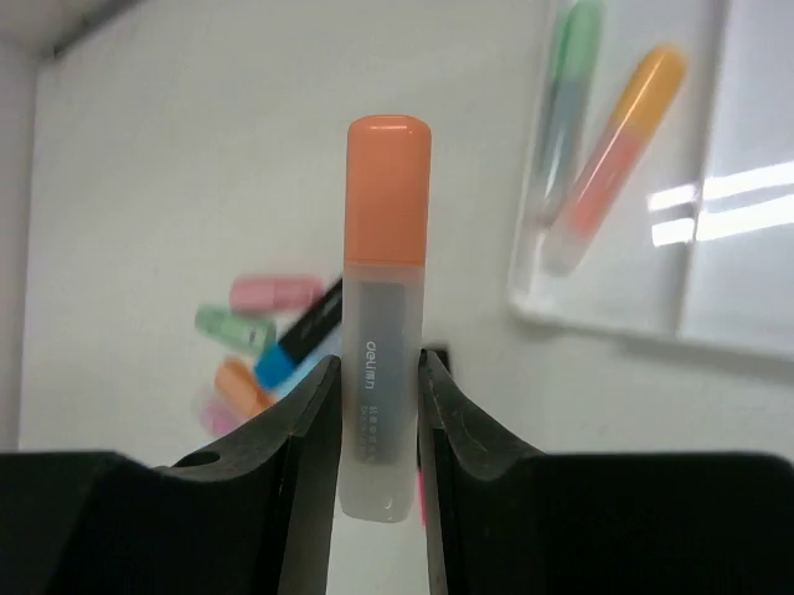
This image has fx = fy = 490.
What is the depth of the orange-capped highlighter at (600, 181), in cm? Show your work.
True size: about 12.6 cm
Endpoints: (550, 272), (674, 48)
Size in the image = sqrt((674 - 550)^2 + (272 - 48)^2) = 256 px
Depth = focal length * true size / size in the image = 490 * 12.6 / 256 = 24.1 cm
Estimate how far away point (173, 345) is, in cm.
42.7
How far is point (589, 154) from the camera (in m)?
0.265
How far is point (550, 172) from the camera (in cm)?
26.4
